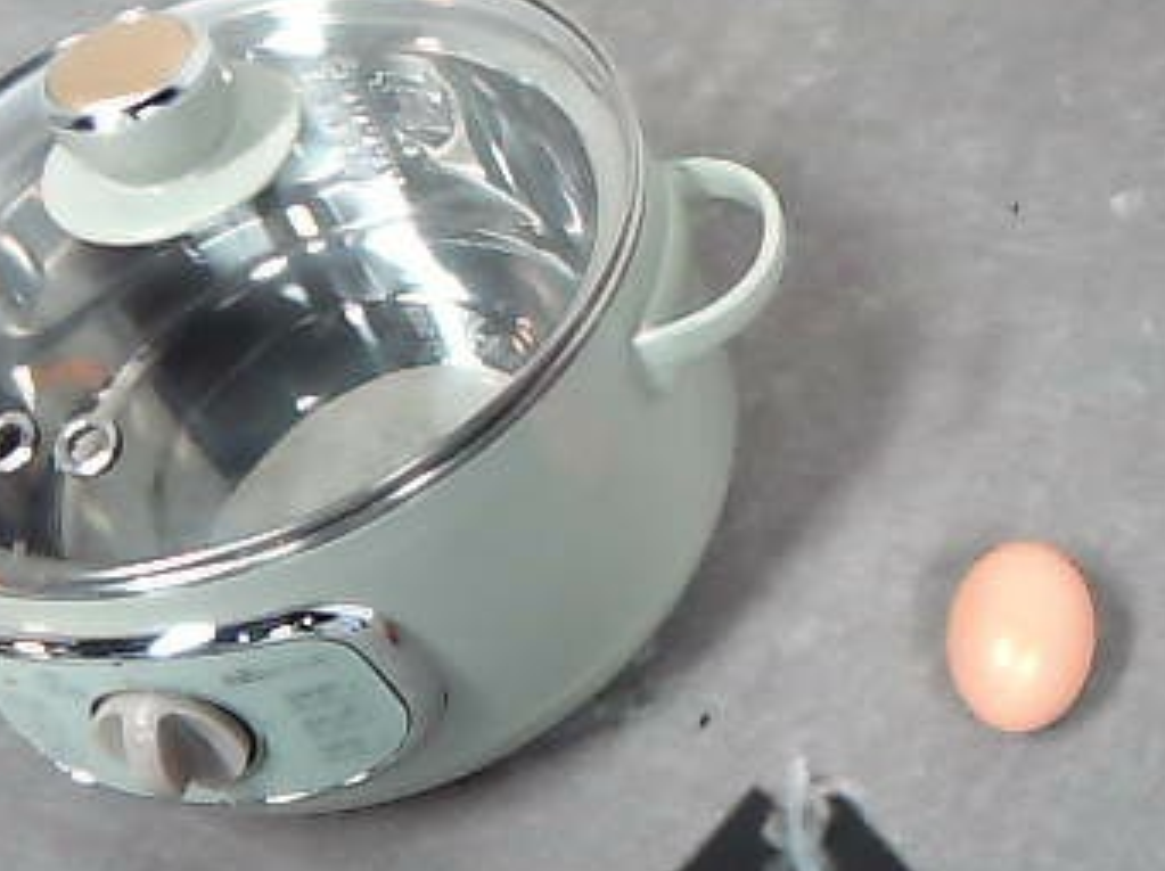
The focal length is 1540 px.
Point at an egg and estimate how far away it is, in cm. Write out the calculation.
Position in the image: (1023, 613)
Opposite edges: (1021, 544), (1021, 732)
Size in pixels = 732 - 544 = 188 px
Actual size ≈ 5.4 cm
Distance from the camera = focal length × actual size / size in pixels = 1540 × 5.4 / 188 = 44.2 cm
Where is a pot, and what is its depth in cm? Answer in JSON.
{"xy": [261, 377], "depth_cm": 53.9}
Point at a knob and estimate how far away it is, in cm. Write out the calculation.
Position in the image: (179, 742)
Opposite edges: (97, 742), (254, 742)
Size in pixels = 254 - 97 = 157 px
Actual size ≈ 4.1 cm
Distance from the camera = focal length × actual size / size in pixels = 1540 × 4.1 / 157 = 40.2 cm
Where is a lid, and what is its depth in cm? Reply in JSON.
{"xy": [271, 240], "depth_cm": 51.3}
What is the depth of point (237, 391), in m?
0.535
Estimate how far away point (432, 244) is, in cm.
51.6
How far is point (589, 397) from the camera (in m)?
0.397
